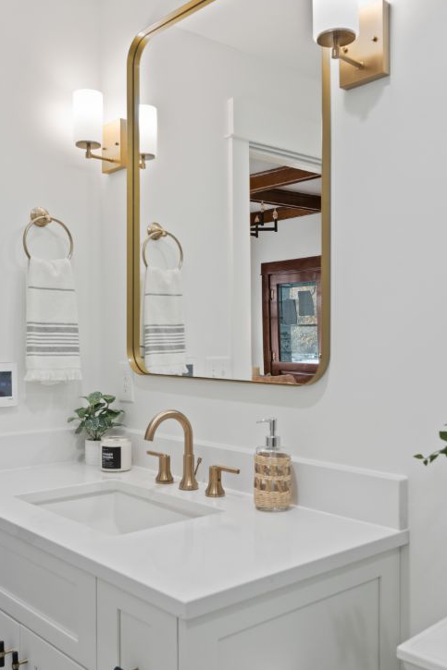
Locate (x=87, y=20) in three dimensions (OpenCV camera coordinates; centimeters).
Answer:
(-44, -101, 218)

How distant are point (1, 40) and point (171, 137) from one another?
59 cm

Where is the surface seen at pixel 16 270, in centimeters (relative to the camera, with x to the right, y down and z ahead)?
(-62, -19, 198)

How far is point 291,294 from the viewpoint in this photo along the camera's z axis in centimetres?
157

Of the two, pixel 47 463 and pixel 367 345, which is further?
pixel 47 463

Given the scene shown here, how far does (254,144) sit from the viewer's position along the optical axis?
1.64 metres

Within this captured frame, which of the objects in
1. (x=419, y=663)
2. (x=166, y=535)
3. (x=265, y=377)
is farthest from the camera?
(x=265, y=377)

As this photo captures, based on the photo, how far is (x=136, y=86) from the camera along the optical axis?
2.04 m

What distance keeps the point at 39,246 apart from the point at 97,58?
0.67 meters

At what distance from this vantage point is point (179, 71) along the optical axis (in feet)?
6.20

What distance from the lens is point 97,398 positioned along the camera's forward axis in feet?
6.67

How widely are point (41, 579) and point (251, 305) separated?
0.79 metres

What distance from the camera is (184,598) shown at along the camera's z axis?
995 mm

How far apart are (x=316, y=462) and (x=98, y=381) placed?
0.92 meters

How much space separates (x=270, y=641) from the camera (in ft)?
3.68

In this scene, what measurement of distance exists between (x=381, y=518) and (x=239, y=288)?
25.7 inches

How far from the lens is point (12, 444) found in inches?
76.9

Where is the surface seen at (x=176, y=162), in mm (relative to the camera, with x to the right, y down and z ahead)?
(-133, -487, 1896)

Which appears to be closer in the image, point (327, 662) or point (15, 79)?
point (327, 662)

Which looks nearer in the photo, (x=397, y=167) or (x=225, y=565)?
(x=225, y=565)

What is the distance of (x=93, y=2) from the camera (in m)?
2.20

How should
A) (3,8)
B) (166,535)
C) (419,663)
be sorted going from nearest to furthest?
(419,663), (166,535), (3,8)

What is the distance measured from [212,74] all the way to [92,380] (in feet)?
3.28
